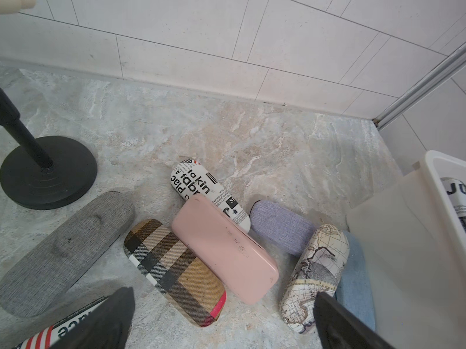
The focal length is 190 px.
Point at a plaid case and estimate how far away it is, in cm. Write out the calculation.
Pixel: (174, 270)
Edges: (132, 228), (219, 315)
Size in the image = sqrt((219 - 132)^2 + (315 - 228)^2) = 123 px
Physical size: about 15.7 cm
Depth = focal length * physical size / size in the image = 190 * 15.7 / 123 = 24.3 cm
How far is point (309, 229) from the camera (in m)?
0.343
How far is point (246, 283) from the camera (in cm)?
27.4
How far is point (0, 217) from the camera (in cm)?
25.7
